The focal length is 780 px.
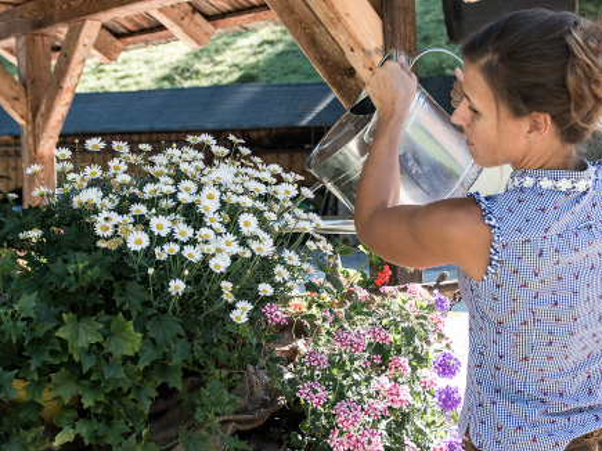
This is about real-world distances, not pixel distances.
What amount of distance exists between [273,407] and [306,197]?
0.48 meters

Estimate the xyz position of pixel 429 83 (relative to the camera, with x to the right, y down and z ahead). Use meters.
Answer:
(2.07, -2.28, 12.33)

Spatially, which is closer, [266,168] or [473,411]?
[473,411]

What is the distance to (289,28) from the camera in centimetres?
302

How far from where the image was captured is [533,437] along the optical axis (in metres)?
1.12

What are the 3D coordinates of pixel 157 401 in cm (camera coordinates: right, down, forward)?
(-29, 36, 160)

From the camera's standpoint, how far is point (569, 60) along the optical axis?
106cm

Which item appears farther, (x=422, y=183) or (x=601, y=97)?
(x=422, y=183)

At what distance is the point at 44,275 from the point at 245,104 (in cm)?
1233

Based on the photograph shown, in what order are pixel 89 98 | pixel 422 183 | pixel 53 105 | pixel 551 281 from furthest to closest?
pixel 89 98, pixel 53 105, pixel 422 183, pixel 551 281

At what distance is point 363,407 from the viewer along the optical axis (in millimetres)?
1783

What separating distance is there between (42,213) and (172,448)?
0.58 meters

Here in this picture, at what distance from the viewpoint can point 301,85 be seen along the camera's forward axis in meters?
14.3

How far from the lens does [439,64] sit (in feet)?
63.0

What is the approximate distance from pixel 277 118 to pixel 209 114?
137 cm

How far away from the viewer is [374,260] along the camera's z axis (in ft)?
7.56

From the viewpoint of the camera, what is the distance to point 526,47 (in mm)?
1073

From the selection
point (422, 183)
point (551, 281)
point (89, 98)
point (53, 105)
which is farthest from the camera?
point (89, 98)

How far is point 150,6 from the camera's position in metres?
4.38

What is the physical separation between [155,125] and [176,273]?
11.8 m

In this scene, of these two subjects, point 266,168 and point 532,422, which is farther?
point 266,168

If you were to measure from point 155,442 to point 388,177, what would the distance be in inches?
28.2

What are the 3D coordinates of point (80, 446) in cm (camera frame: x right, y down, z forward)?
(-43, 43, 157)
